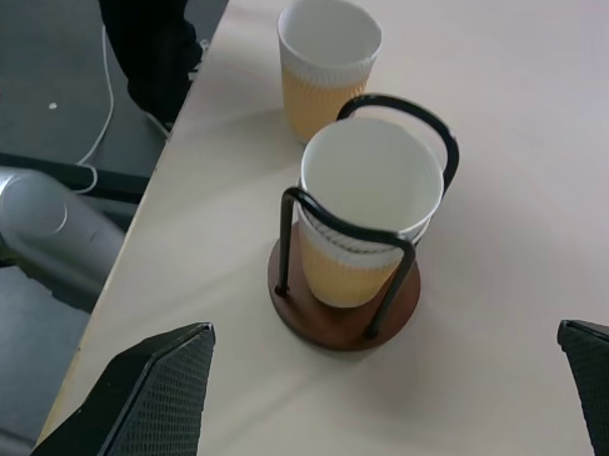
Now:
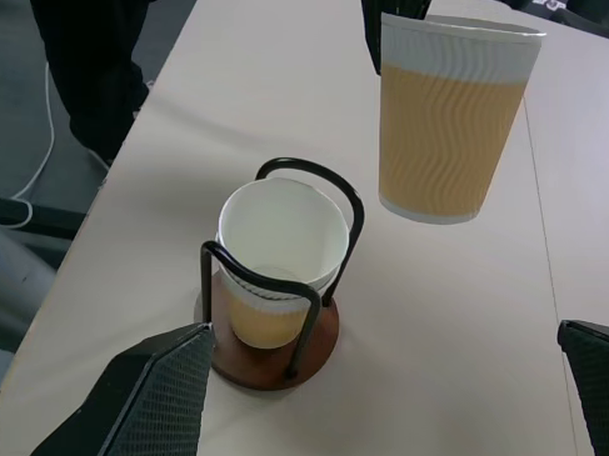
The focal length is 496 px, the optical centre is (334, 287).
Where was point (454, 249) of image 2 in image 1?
[544, 199]
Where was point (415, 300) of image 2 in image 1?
[502, 256]
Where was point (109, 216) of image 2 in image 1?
[176, 169]
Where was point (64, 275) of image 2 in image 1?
[133, 231]
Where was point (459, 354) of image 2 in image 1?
[552, 314]
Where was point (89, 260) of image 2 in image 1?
[158, 215]
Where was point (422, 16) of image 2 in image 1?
out of view
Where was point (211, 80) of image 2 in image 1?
[275, 22]
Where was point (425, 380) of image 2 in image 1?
[515, 343]
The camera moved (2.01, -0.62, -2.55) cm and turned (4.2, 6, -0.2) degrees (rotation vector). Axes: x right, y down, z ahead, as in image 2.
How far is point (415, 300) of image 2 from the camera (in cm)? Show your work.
In image 1: (502, 256)
Lens distortion: small
Without the rotation = (502, 256) rotated by (-4.2, -6, 0.2) degrees = (446, 293)
Parallax in x = 446 - 415 = 31 px
Pixels from centre = 446 - 334 = 112 px
Depth = (focal length * move right - pixels from centre * move ahead) / parallax = (496 * 2.01 - 112 * (-2.55)) / 31 = (996.96 - (-285.6)) / 31 = 1282.56 / 31 = 41.4 cm
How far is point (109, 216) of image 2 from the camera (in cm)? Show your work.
In image 1: (176, 169)
Lens distortion: small
Without the rotation = (176, 169) rotated by (-4.2, -6, 0.2) degrees = (120, 202)
Parallax in y = 202 - 216 = -14 px
Pixels from centre = 202 - 287 = -85 px
Depth = (focal length * move down - pixels from centre * move ahead) / parallax = (496 * (-0.62) - (-85) * (-2.55)) / (-14) = (-307.52 - 216.75) / (-14) = -524.27 / (-14) = 37.4 cm
